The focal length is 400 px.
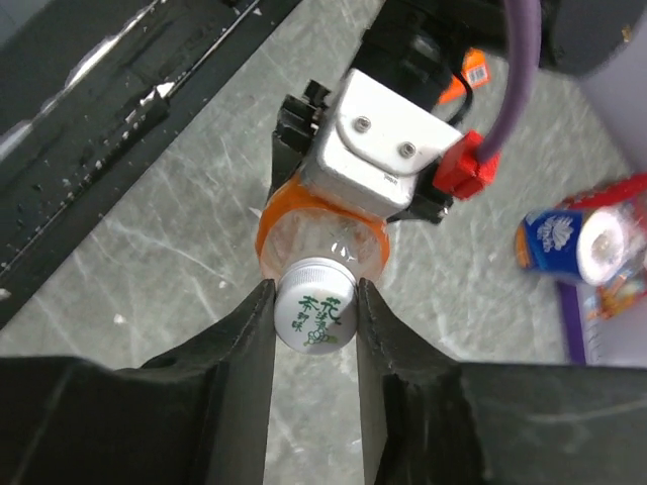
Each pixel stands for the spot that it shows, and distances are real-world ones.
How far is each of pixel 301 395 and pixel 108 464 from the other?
48.6 centimetres

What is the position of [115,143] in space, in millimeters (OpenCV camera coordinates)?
(-211, -94, 385)

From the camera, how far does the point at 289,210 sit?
0.169 meters

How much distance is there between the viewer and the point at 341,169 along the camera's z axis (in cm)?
14.6

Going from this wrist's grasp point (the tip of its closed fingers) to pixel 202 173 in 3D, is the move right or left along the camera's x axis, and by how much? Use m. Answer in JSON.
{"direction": "left", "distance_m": 0.131}

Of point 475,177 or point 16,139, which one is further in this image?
point 16,139

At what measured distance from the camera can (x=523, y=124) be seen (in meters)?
0.607

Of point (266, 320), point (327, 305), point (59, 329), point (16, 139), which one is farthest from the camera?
point (59, 329)

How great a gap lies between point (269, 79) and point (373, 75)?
26.4 centimetres

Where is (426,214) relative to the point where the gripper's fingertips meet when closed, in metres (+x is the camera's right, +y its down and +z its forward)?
(0.046, -0.029, 0.020)

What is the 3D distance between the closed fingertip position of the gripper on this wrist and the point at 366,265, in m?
0.027

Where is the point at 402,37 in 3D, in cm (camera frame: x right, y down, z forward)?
(3.7, -10.3, 20.2)

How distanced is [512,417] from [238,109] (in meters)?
0.445

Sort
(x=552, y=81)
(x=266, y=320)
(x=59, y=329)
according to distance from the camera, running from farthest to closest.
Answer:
(x=552, y=81) → (x=59, y=329) → (x=266, y=320)

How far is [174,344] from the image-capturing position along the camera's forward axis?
0.422m

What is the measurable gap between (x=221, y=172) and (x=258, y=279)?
4.96 inches

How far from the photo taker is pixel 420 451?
0.029 meters

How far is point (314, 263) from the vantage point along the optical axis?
138 mm

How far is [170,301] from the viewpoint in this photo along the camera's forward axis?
16.42 inches

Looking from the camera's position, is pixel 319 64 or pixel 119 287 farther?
pixel 319 64

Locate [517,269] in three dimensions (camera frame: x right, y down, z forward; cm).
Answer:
(29.4, 4.6, 62.6)

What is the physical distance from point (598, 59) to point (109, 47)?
39.9 centimetres

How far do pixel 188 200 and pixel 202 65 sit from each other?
143 mm

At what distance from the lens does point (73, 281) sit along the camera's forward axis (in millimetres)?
379

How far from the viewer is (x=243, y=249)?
445mm

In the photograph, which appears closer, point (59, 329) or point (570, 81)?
point (59, 329)

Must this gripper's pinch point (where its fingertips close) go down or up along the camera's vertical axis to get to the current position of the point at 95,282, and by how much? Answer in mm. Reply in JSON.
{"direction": "down", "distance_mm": 23}
